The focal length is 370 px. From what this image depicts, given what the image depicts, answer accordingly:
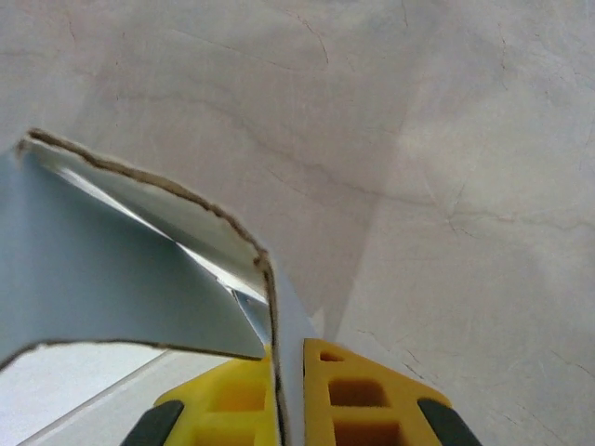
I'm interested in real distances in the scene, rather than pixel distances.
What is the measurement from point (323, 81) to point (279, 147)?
51mm

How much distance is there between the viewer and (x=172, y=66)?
242 millimetres

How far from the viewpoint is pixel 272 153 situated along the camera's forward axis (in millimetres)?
201

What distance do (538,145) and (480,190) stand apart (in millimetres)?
39

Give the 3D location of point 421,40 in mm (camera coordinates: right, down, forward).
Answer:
(77, -110, 217)

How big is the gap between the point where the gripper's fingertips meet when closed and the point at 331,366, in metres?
0.02

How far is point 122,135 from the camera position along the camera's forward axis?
0.23 metres

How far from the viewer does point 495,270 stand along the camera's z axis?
15.8 centimetres

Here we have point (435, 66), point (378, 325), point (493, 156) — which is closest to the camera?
point (378, 325)

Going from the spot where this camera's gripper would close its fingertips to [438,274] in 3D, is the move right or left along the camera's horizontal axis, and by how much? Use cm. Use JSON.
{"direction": "right", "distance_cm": 6.3}

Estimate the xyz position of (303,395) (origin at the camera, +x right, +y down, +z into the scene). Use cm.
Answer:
(0.2, 3.0, 6.5)

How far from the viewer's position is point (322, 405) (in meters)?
0.06

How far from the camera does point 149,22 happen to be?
0.869 ft

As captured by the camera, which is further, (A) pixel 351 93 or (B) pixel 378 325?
(A) pixel 351 93

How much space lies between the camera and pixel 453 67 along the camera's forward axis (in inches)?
8.08

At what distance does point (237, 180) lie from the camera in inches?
7.79

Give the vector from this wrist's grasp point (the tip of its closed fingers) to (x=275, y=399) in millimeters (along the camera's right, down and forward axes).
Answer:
(-5, -4, -28)

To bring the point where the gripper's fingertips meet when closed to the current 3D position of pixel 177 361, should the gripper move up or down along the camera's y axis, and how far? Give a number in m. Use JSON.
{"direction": "down", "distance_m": 0.027}

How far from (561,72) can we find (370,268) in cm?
15.0

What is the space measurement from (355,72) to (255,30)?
7.9 cm

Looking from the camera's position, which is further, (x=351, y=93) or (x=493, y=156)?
(x=351, y=93)

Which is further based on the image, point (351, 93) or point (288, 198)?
point (351, 93)

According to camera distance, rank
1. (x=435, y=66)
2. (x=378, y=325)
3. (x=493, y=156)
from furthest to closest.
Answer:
(x=435, y=66) > (x=493, y=156) > (x=378, y=325)

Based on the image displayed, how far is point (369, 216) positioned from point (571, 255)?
0.286ft

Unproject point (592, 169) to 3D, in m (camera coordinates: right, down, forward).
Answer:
(0.140, -0.026, 0.169)

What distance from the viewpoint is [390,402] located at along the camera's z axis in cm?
6.2

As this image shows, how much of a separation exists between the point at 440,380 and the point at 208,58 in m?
0.23
